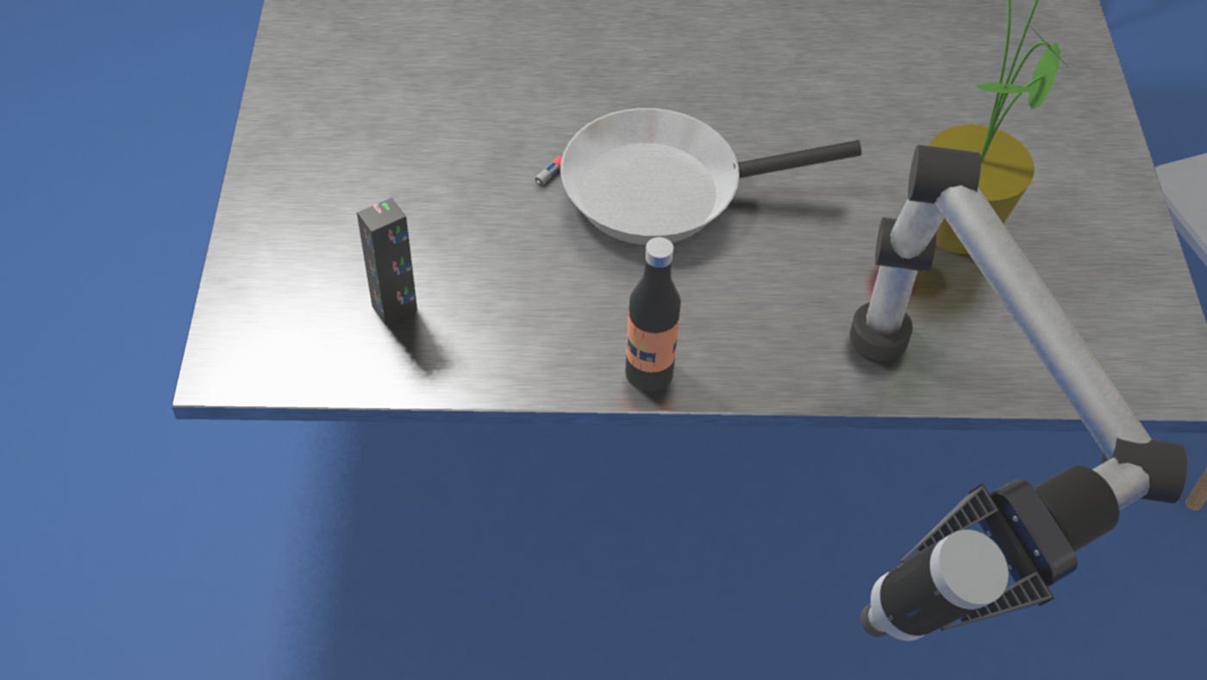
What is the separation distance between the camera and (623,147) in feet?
6.601

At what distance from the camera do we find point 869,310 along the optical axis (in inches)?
69.71

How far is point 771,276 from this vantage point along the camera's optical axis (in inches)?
73.92

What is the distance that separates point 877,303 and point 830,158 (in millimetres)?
277

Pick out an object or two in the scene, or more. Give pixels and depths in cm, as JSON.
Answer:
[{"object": "box", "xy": [388, 261], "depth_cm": 172.6}, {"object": "bottle", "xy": [653, 321], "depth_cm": 165.0}]

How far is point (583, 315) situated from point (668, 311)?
20.8 centimetres

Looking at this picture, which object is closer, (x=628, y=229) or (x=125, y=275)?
(x=628, y=229)

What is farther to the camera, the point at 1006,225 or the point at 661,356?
the point at 1006,225

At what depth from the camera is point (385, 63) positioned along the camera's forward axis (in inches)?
83.24

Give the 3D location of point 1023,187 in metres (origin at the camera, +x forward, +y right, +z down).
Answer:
(1.816, 0.531, -0.192)

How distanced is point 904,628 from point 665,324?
1.794 ft

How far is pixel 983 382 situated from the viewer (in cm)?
177.9

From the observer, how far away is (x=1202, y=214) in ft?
7.804

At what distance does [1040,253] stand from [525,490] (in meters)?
1.038

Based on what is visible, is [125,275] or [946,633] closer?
[946,633]

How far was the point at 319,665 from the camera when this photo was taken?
233.9 centimetres

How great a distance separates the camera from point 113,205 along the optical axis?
9.689 ft

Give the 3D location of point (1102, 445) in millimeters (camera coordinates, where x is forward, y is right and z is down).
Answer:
(1349, 469, 99)
